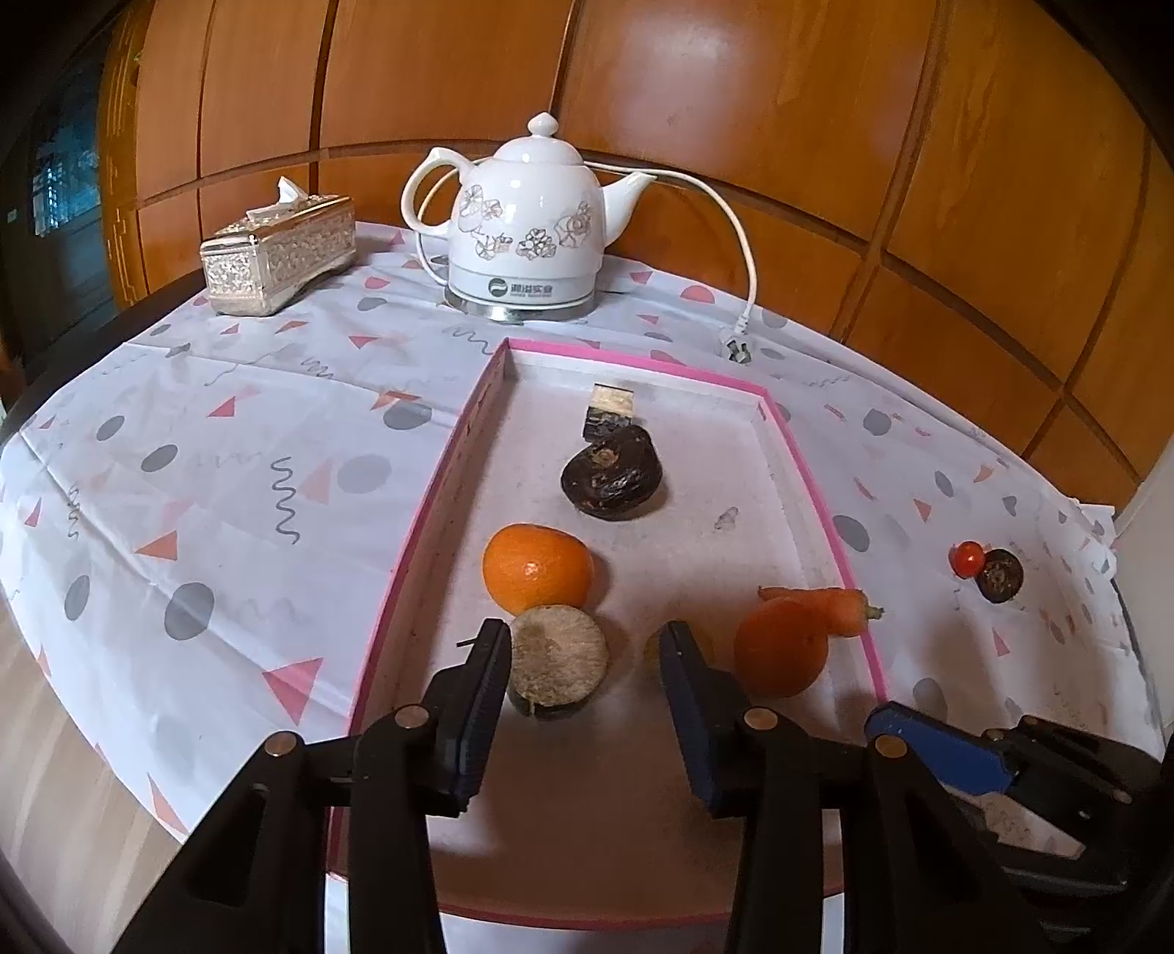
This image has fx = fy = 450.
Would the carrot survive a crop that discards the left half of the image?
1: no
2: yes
2: yes

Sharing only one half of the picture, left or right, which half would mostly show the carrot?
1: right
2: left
1: right

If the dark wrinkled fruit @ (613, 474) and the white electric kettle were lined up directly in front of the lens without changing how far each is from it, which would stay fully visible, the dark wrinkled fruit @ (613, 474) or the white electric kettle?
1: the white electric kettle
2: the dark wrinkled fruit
2: the dark wrinkled fruit

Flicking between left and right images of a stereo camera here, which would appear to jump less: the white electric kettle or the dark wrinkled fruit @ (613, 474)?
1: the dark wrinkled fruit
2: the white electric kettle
2: the white electric kettle

